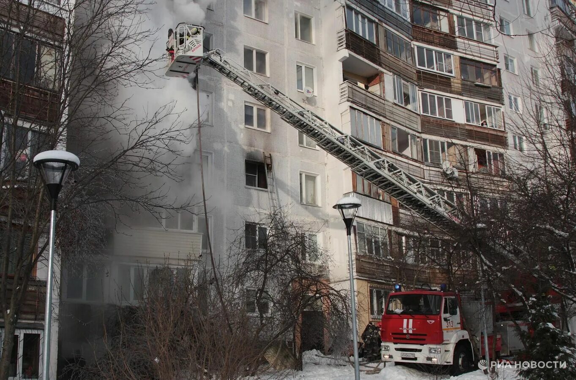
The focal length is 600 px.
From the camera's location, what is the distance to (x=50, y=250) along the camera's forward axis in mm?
8242

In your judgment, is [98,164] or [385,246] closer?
[98,164]

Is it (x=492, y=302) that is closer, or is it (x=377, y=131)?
(x=492, y=302)

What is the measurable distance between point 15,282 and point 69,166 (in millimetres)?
3257

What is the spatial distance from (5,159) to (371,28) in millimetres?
23366

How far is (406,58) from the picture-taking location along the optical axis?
110ft

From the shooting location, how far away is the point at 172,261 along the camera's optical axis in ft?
69.6

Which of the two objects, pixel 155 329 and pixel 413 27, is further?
pixel 413 27

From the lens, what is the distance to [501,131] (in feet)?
118

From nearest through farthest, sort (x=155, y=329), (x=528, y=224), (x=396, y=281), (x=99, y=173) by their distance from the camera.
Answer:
1. (x=155, y=329)
2. (x=99, y=173)
3. (x=528, y=224)
4. (x=396, y=281)

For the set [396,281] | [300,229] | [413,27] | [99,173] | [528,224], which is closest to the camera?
[99,173]

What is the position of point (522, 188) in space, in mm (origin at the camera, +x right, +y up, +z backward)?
(5766, 47, -14648)

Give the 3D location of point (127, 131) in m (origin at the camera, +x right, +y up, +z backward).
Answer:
(-5.60, 2.04, -20.83)

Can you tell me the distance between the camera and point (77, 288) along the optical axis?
19.8 m

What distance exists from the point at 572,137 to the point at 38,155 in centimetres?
1006

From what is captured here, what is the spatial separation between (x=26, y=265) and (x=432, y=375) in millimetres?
10796

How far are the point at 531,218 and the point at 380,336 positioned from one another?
19.8ft

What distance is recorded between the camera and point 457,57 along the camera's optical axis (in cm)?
3603

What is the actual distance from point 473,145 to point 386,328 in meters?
18.3

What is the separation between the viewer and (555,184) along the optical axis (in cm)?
1373

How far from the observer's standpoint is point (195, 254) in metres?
21.4

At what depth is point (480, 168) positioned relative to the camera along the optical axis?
31141mm

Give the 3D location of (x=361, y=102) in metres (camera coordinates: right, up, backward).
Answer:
(3.57, 4.28, -29.12)
